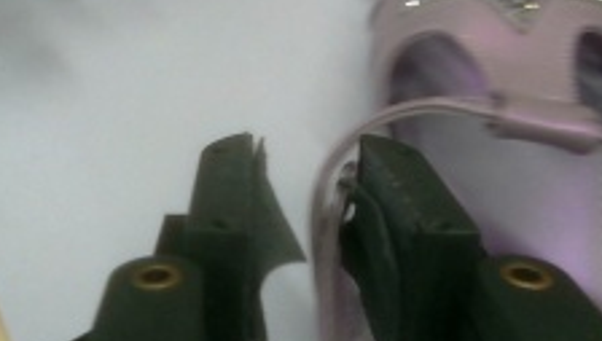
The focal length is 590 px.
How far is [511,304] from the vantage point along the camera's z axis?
6.8 centimetres

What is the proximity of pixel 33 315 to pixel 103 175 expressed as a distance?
47 mm

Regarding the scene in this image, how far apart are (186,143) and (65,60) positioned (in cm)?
6.5

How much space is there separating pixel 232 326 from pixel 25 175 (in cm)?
13.8

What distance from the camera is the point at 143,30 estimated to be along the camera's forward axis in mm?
216

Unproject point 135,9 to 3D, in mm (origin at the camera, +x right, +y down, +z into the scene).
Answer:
(-65, -64, 223)

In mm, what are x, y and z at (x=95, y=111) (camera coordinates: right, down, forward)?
(-72, -21, 197)

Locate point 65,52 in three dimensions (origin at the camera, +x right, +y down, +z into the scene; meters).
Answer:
(-0.090, -0.045, 0.214)

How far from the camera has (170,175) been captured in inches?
7.14

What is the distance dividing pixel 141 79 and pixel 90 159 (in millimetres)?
36

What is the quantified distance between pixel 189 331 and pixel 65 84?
0.557 ft

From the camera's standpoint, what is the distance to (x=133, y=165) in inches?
7.26

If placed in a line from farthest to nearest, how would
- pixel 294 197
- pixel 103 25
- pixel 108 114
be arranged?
1. pixel 103 25
2. pixel 108 114
3. pixel 294 197

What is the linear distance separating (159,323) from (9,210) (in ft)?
0.464

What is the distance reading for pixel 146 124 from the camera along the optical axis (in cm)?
19.3

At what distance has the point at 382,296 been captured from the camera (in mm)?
87

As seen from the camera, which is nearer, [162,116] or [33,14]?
[162,116]

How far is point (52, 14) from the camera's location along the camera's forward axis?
0.742 ft

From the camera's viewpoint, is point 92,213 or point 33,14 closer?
point 92,213

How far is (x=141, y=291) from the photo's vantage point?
2.57 inches

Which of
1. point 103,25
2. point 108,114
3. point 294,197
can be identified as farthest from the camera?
point 103,25

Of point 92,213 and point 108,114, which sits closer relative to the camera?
point 92,213

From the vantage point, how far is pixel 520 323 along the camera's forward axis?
65 mm
